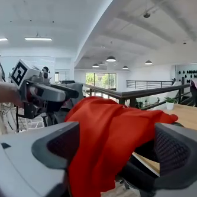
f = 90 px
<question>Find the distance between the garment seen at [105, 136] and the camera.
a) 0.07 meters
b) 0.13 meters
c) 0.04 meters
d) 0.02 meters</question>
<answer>b)</answer>
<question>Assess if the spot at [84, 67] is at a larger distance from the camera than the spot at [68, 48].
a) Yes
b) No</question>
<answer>a)</answer>
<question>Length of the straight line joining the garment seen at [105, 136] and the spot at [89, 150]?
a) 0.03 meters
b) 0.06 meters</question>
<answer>a)</answer>
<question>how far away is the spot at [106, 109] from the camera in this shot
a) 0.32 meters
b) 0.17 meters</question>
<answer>b)</answer>
